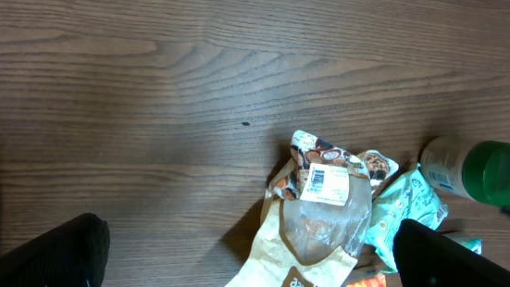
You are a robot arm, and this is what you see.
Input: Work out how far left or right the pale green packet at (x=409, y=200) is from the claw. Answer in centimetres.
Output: 18.7 centimetres to the right, more or less.
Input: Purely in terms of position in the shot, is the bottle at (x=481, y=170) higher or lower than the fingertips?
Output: The bottle at (x=481, y=170) is higher in the shot.
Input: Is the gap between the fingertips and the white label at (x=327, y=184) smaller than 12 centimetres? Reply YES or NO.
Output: NO
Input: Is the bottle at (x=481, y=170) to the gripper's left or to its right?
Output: The answer is right.
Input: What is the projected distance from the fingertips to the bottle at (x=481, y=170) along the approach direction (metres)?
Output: 0.181 metres.
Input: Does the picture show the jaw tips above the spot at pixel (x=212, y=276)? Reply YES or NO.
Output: YES.
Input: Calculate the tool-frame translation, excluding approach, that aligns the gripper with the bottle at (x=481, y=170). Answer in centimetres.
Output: Move the gripper 23.6 centimetres to the right and 10.1 centimetres down.
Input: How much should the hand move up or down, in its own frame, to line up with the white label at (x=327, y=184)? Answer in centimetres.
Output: You'd move 10.7 centimetres down.
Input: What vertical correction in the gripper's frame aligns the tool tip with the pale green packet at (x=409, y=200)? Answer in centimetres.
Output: Move 15.9 centimetres down.
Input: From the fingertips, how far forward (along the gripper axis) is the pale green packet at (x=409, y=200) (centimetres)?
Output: Still 20.4 centimetres.
